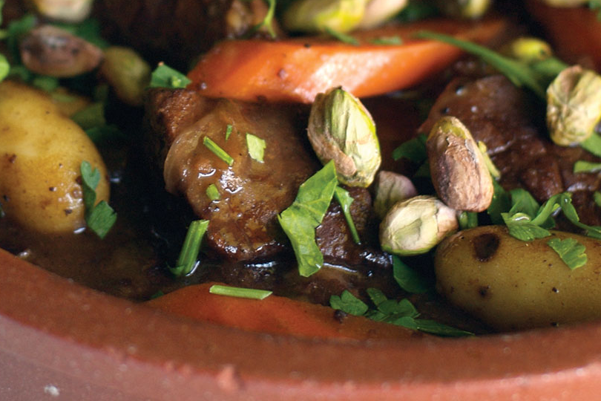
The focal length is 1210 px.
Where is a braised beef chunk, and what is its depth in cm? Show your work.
Position in the image: (250, 176)
Edges: (147, 103), (387, 265)
Size in pixels = √((387 − 147)² + (265 − 103)²) = 290 px
Actual size ≈ 4.8 cm
Distance = focal length × actual size / size in pixels = 1210 × 4.8 / 290 = 20.0 cm
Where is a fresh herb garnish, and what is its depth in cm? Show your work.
Position in the image: (391, 313)
Edges: (332, 296), (471, 333)
Size in pixels = √((471 − 332)² + (333 − 296)²) = 144 px
Actual size ≈ 2.3 cm
Distance = focal length × actual size / size in pixels = 1210 × 2.3 / 144 = 19.3 cm
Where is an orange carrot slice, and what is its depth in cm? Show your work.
Position in the image: (333, 63)
Edges: (191, 79), (507, 25)
Size in pixels = √((507 − 191)² + (79 − 25)²) = 321 px
Actual size ≈ 5.8 cm
Distance = focal length × actual size / size in pixels = 1210 × 5.8 / 321 = 21.9 cm
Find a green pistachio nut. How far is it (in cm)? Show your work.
Position in the image: (344, 137)
Edges: (324, 92), (366, 186)
Size in pixels = √((366 − 324)² + (186 − 92)²) = 103 px
Actual size ≈ 1.7 cm
Distance = focal length × actual size / size in pixels = 1210 × 1.7 / 103 = 20.0 cm
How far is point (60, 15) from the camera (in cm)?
24.1
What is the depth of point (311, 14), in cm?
23.1
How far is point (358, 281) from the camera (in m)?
0.201
